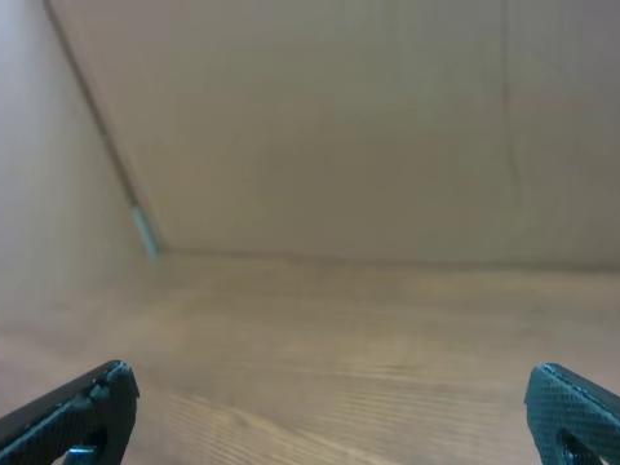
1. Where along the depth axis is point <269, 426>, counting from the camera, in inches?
Around 17.1 in.
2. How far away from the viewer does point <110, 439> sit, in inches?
About 3.4 in.
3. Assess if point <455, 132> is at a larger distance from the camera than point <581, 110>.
Yes
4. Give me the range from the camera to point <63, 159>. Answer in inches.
Roughly 37.9 in.
